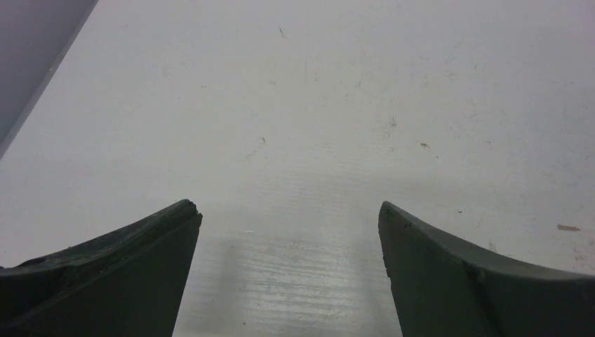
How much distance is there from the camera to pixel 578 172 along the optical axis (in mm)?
201

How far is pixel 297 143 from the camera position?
21.9 centimetres

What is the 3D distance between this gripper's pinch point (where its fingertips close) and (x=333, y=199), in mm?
57

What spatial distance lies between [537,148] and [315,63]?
17.5cm

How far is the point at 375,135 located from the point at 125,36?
24.2cm

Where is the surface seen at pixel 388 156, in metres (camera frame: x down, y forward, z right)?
(-0.011, 0.212, 0.065)

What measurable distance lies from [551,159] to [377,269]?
0.481 ft

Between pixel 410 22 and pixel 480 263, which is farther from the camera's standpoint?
pixel 410 22

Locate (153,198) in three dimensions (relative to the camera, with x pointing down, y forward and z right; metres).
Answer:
(0.017, 0.202, -0.095)

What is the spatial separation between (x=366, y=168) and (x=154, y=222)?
0.468 feet

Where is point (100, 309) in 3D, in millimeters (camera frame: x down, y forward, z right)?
(33, 72, -47)

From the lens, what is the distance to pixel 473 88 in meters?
0.236

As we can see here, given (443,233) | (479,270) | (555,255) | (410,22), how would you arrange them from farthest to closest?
(410,22)
(555,255)
(443,233)
(479,270)

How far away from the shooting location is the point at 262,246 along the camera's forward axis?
18.6 centimetres

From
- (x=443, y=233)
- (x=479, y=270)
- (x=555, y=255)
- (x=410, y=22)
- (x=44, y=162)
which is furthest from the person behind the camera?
(x=410, y=22)

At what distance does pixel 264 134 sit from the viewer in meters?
0.224

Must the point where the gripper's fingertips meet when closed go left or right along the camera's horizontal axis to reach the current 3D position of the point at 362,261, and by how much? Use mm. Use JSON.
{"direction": "right", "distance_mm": 45}

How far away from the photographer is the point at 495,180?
200 mm

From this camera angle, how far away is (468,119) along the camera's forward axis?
223 millimetres

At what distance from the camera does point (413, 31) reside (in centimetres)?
26.8

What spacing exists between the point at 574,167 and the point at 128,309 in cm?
26.6

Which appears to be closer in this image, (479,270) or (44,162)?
(479,270)

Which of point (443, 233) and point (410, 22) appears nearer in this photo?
point (443, 233)

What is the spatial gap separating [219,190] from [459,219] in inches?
6.13

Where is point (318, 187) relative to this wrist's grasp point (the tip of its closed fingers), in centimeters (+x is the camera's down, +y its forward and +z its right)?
(-0.7, 5.3, 2.0)

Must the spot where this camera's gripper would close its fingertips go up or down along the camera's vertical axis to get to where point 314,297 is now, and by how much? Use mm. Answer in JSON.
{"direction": "down", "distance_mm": 54}

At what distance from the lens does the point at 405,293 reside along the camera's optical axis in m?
0.114
